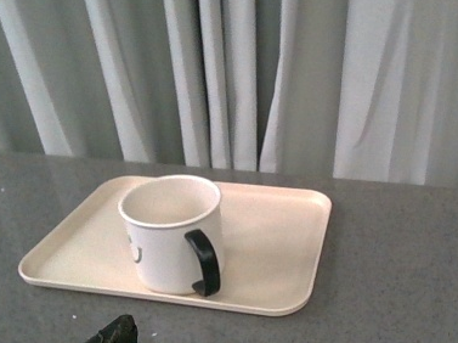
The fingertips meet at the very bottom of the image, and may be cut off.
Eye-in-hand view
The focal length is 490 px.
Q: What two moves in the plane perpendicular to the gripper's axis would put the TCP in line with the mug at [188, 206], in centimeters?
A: The gripper should go 12.3 centimeters left and 16.7 centimeters down.
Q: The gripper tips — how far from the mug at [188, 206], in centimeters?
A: Close to 42.3 centimeters.
